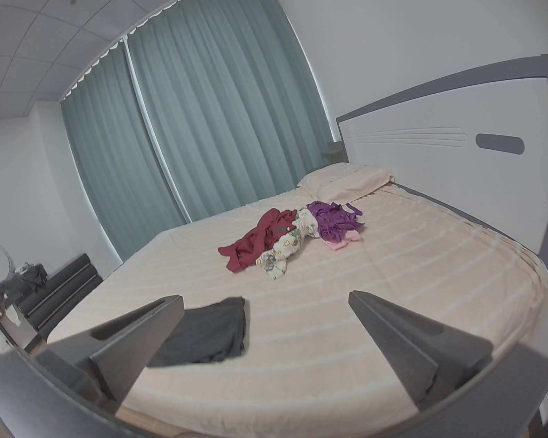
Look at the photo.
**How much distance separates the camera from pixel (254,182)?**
Its depth is about 184.4 centimetres.

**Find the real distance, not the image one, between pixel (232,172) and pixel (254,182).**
Looks like 25.4 centimetres.

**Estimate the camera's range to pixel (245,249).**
Roughly 73.4 centimetres from the viewpoint.

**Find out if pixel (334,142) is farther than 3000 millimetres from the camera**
no

